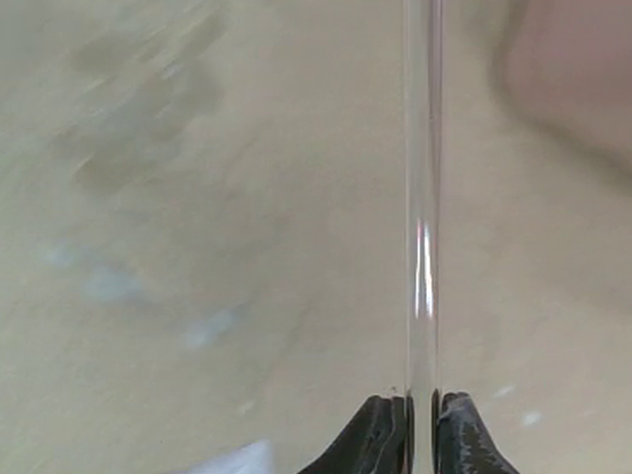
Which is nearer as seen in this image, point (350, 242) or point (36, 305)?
point (36, 305)

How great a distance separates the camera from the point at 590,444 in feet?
1.126

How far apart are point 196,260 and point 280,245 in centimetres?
3.1

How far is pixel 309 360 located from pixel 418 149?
95 mm

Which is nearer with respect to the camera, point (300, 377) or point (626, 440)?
point (300, 377)

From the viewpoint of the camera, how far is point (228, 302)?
0.278m

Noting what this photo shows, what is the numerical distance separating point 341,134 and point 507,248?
9.1 cm

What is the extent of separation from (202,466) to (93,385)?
49 mm

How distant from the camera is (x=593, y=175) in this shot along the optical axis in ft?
1.089

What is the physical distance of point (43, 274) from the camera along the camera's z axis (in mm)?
257

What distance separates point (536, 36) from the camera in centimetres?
27.7

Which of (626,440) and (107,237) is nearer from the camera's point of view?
(107,237)

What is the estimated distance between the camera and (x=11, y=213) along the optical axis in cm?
25.3

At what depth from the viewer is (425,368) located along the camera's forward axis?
1.007 ft

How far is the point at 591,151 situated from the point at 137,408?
22.3 cm

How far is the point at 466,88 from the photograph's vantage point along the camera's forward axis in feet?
1.002

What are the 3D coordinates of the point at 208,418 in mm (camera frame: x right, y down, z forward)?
(-38, 67, 278)

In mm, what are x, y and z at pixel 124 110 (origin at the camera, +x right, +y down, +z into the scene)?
(-61, -41, 263)

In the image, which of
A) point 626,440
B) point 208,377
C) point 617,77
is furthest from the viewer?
point 626,440

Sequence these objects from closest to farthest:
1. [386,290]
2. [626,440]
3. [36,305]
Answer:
[36,305], [386,290], [626,440]

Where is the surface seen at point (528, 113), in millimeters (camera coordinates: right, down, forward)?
(90, -52, 304)

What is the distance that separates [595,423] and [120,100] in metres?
0.256

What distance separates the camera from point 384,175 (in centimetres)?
29.6
